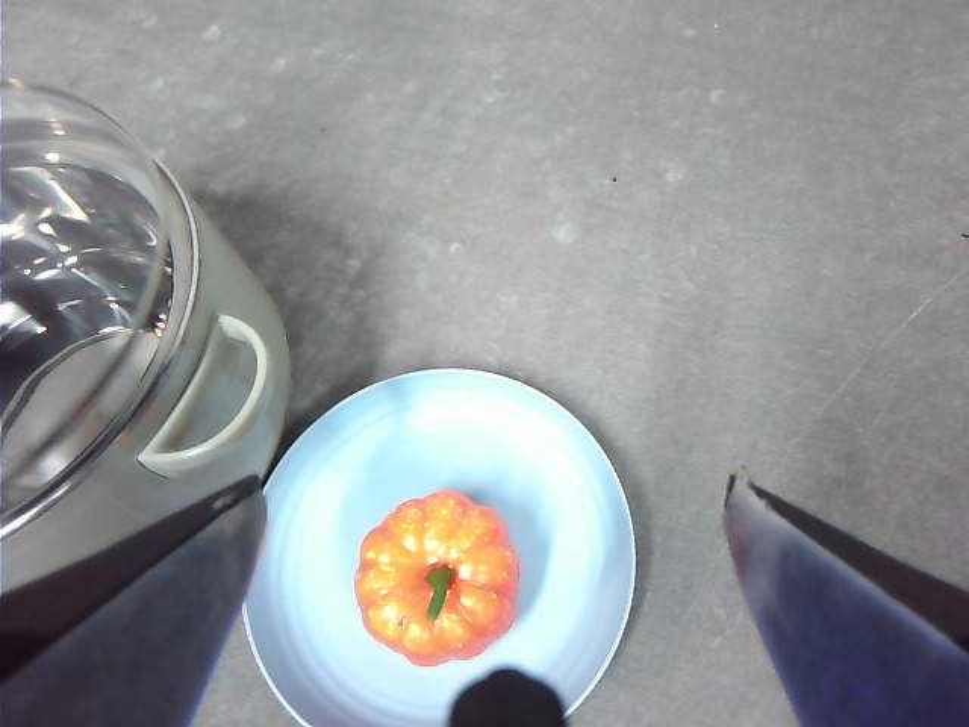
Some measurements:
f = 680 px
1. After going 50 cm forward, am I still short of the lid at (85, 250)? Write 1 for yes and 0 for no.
0
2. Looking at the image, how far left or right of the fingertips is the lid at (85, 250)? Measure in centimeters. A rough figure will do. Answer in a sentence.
Measured sideways from the fingers, the position of the lid at (85, 250) is 23 cm left.
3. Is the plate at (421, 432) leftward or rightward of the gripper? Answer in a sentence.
Measured against the claw, the plate at (421, 432) lies left.
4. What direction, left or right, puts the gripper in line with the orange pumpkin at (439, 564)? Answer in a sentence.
The side of the gripper that the orange pumpkin at (439, 564) is on is the left.
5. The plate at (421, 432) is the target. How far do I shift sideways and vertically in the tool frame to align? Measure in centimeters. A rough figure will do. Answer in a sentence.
The sideways and vertical offset from the gripper's axis to the plate at (421, 432) is 4 cm left and 11 cm down.
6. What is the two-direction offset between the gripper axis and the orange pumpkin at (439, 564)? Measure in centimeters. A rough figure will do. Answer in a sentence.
Aligning the claw with the orange pumpkin at (439, 564) in the gripper frame takes 3 cm left and 13 cm down.
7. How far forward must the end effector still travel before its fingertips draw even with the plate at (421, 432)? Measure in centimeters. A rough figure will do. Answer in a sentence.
Only counting the approach direction, the plate at (421, 432) is forward of the fingertip plane by 24 cm.
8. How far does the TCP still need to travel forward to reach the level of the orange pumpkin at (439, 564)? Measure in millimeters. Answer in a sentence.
The orange pumpkin at (439, 564) lies ahead of the gripper tips, along the gripper axis, by 140 mm.
